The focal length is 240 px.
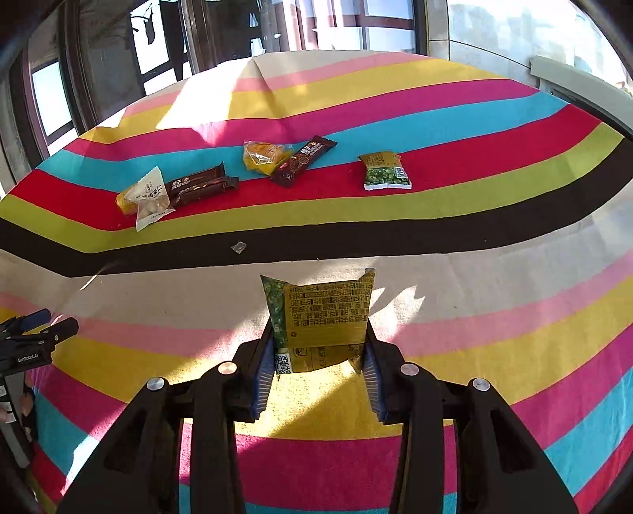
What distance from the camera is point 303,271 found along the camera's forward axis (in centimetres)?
18.3

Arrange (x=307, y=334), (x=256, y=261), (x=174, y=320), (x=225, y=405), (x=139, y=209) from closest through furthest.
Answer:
(x=225, y=405) < (x=307, y=334) < (x=174, y=320) < (x=256, y=261) < (x=139, y=209)

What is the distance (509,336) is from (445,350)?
0.175ft

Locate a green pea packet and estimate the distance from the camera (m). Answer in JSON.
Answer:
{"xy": [386, 171], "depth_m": 0.235}

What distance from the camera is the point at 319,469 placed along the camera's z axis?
0.090 metres

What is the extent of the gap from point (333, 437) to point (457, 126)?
35.0 centimetres

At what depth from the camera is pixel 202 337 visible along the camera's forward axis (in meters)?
0.150

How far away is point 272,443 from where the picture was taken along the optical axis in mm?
102

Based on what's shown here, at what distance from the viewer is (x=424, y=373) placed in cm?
7.3

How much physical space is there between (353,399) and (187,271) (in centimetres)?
17.1

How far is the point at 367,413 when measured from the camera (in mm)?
110

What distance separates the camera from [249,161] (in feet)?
0.941

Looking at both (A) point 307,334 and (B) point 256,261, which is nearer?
(A) point 307,334

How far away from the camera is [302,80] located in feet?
0.892

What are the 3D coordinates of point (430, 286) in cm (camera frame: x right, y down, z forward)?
(8.0, 1.7, 16.1)

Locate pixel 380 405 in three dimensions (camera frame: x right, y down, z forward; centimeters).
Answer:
(2.0, 4.7, 6.9)

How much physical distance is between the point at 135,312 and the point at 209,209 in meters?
0.145

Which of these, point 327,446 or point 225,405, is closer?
point 225,405
